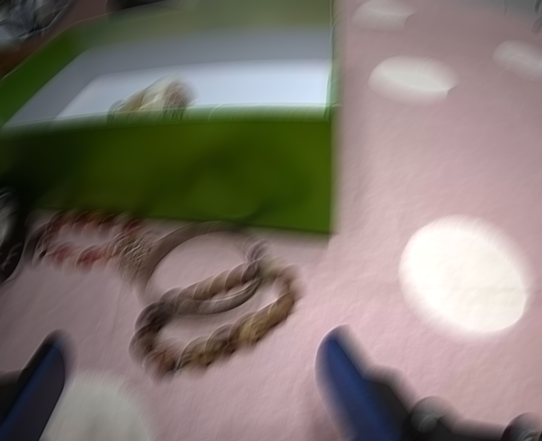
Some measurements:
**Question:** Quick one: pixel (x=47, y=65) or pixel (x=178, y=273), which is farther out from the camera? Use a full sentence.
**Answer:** Looking at pixel (x=178, y=273) and pixel (x=47, y=65), the one further back is pixel (x=47, y=65).

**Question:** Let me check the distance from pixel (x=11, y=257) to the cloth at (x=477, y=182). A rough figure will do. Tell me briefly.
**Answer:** Straight-line distance, pixel (x=11, y=257) to the cloth at (x=477, y=182): 293 mm.

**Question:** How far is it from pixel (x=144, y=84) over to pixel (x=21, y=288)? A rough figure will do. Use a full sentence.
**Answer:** Pixel (x=144, y=84) and pixel (x=21, y=288) are 237 mm apart.

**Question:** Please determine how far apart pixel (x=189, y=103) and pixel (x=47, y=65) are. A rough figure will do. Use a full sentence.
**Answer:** A string stretched from pixel (x=189, y=103) to pixel (x=47, y=65) would measure 172 mm.

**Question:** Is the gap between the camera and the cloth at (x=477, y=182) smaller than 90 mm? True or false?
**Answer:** false

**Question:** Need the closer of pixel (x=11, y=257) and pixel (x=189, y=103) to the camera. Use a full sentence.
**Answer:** In the comparison between pixel (x=11, y=257) and pixel (x=189, y=103), the closer to the camera is pixel (x=11, y=257).

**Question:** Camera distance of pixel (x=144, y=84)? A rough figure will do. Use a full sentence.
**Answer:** Pixel (x=144, y=84) sits 342 mm from the camera.

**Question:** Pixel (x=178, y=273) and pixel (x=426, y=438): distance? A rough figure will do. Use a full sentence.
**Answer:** Pixel (x=178, y=273) and pixel (x=426, y=438) sit about 147 mm from each other.

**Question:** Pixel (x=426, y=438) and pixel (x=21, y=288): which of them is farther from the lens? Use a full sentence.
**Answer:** Of the pair pixel (x=426, y=438) and pixel (x=21, y=288), the one farther out is pixel (x=21, y=288).

